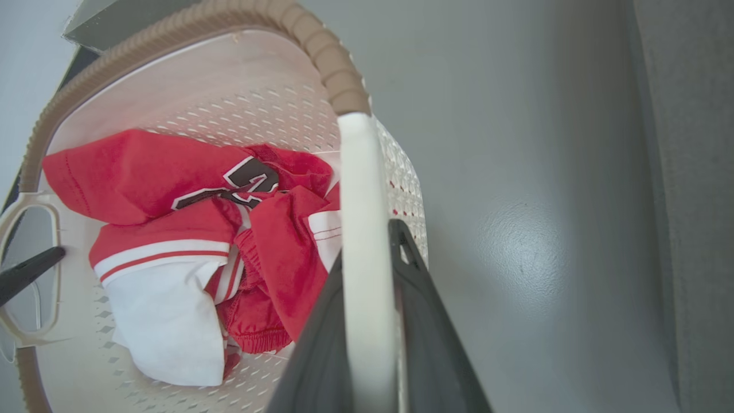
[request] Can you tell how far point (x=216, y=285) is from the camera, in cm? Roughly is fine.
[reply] 19
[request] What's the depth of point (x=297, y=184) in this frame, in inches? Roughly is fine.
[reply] 8
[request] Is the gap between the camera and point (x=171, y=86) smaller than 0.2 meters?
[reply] yes
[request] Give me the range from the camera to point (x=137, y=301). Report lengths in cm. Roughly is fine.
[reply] 19
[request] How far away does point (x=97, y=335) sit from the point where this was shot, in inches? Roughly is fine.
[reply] 8
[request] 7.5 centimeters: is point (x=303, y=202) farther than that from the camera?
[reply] yes
